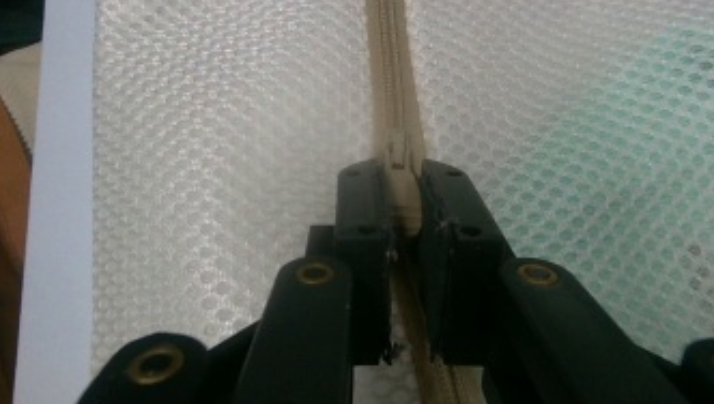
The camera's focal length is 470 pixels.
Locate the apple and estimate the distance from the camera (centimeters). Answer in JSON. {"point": null, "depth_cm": null}
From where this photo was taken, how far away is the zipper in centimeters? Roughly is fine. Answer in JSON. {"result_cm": 12}
